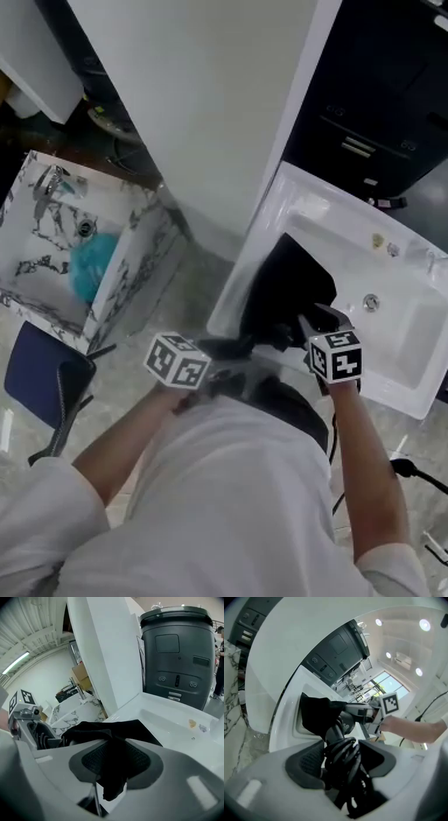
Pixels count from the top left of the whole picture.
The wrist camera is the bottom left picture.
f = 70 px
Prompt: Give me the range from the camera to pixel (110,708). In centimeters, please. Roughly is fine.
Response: 44

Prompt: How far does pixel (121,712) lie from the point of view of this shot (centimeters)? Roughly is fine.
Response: 33

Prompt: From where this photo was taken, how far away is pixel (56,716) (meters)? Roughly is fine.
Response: 0.65

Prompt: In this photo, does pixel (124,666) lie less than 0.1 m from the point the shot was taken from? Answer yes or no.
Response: No.

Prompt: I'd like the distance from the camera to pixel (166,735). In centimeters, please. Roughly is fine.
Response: 22

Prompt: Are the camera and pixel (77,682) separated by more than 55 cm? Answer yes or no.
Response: Yes.

